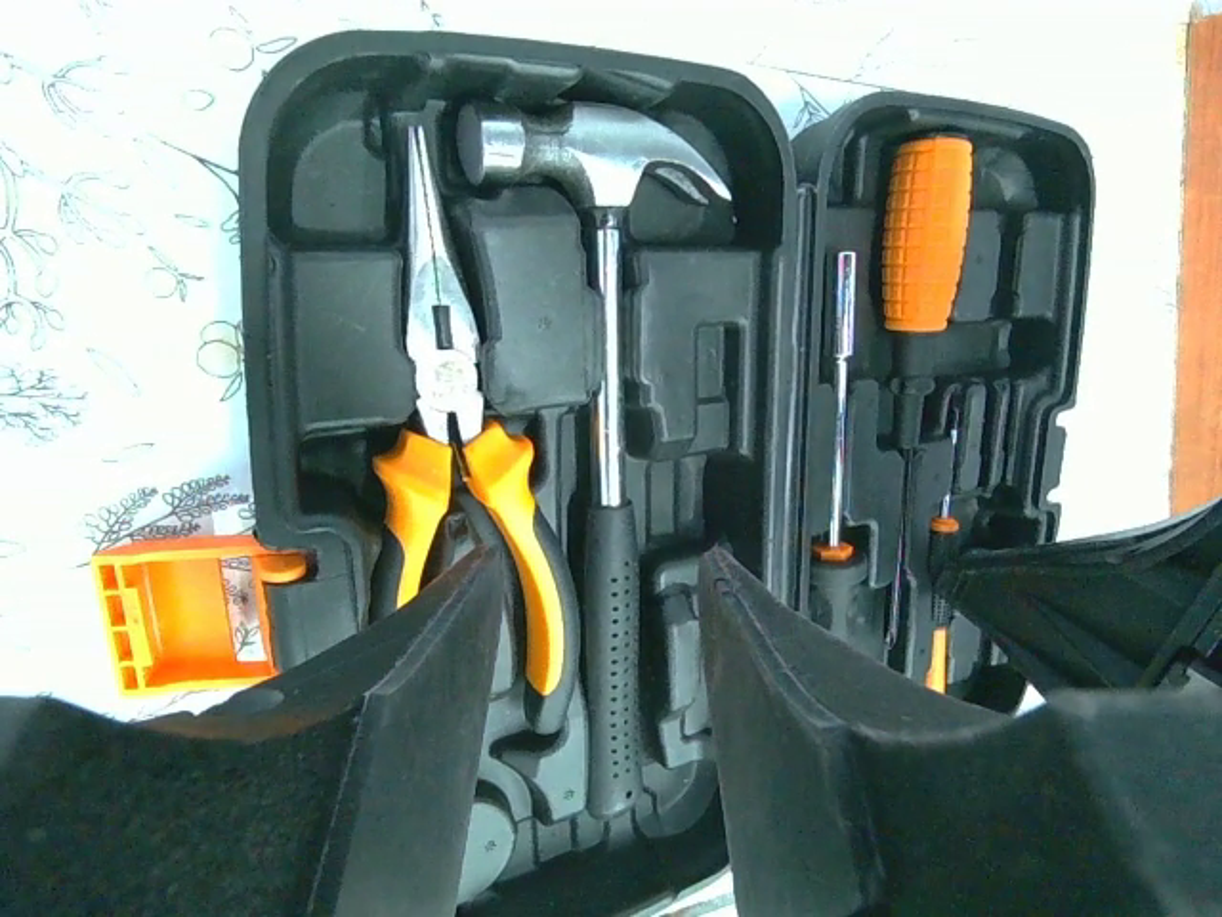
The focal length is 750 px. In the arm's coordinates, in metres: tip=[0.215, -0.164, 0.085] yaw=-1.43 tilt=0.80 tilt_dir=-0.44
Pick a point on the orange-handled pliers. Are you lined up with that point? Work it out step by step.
Orange-handled pliers: at (413, 472)
Going straight down, the gripper lands at: (507, 504)
Error right in the image ≈ -0.023 m
Error up in the image ≈ 0.010 m
Image right, in the arm's axes = (cos(yaw), sin(yaw)) = (cos(-1.43), sin(-1.43)) = (0.140, -0.990)
Image up, in the arm's axes = (-sin(yaw), cos(yaw)) = (0.990, 0.140)
Move = error right · image right + error up · image up = -0.023 · (0.140, -0.990) + 0.010 · (0.990, 0.140) = (0.007, 0.024) m
New position = tip + move = (0.215, -0.164) + (0.007, 0.024) = (0.222, -0.140) m
Distance to move = √(0.007² + 0.024²) = 0.025 m
Lined up (within 0.02 m)? 0.025 ≥ 0.02, so no
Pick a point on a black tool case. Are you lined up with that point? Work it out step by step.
Black tool case: at (728, 363)
Going straight down, the gripper lands at: (507, 504)
Error right in the image ≈ 0.071 m
Error up in the image ≈ 0.032 m
Image right, in the arm's axes = (cos(yaw), sin(yaw)) = (cos(-1.43), sin(-1.43)) = (0.140, -0.990)
Image up, in the arm's axes = (-sin(yaw), cos(yaw)) = (0.990, 0.140)
Move = error right · image right + error up · image up = 0.071 · (0.140, -0.990) + 0.032 · (0.990, 0.140) = (0.042, -0.066) m
New position = tip + move = (0.215, -0.164) + (0.042, -0.066) = (0.257, -0.230) m
Distance to move = √(0.042² + (-0.066)²) = 0.078 m
Lined up (within 0.02 m)? 0.078 ≥ 0.02, so no
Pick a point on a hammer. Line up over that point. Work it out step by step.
Hammer: at (587, 148)
Going straight down, the gripper lands at: (507, 504)
Error right in the image ≈ 0.023 m
Error up in the image ≈ 0.087 m
Image right, in the arm's axes = (cos(yaw), sin(yaw)) = (cos(-1.43), sin(-1.43)) = (0.140, -0.990)
Image up, in the arm's axes = (-sin(yaw), cos(yaw)) = (0.990, 0.140)
Move = error right · image right + error up · image up = 0.023 · (0.140, -0.990) + 0.087 · (0.990, 0.140) = (0.089, -0.011) m
New position = tip + move = (0.215, -0.164) + (0.089, -0.011) = (0.304, -0.175) m
Distance to move = √(0.089² + (-0.011)²) = 0.090 m
Lined up before moving (within 0.02 m)? 0.090 ≥ 0.02, so no
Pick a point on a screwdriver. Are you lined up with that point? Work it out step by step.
Screwdriver: at (930, 172)
Going straight down, the gripper lands at: (507, 504)
Error right in the image ≈ 0.145 m
Error up in the image ≈ 0.091 m
Image right, in the arm's axes = (cos(yaw), sin(yaw)) = (cos(-1.43), sin(-1.43)) = (0.140, -0.990)
Image up, in the arm's axes = (-sin(yaw), cos(yaw)) = (0.990, 0.140)
Move = error right · image right + error up · image up = 0.145 · (0.140, -0.990) + 0.091 · (0.990, 0.140) = (0.110, -0.131) m
New position = tip + move = (0.215, -0.164) + (0.110, -0.131) = (0.325, -0.295) m
Distance to move = √(0.110² + (-0.131)²) = 0.171 m
Lined up (within 0.02 m)? 0.171 ≥ 0.02, so no
